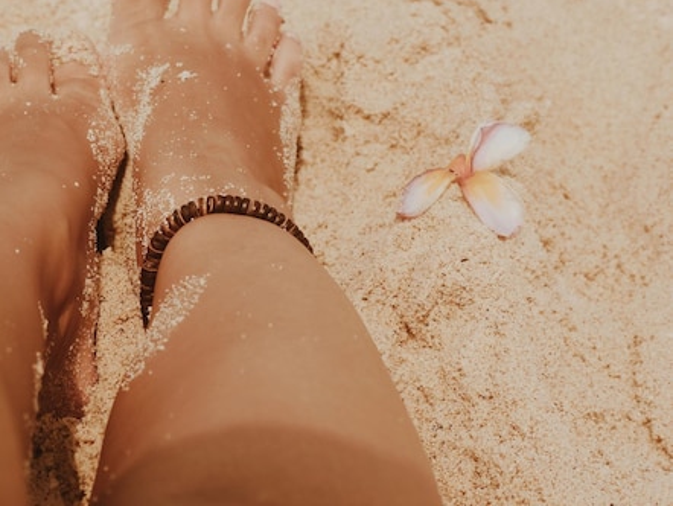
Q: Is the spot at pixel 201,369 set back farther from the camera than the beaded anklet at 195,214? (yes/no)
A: No.
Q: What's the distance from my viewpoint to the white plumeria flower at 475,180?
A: About 0.529 meters.
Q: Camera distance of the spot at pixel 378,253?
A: About 0.530 meters.
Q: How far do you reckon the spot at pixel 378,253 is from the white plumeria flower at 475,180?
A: About 0.056 meters.
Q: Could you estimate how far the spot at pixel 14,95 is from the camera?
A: About 0.601 meters.
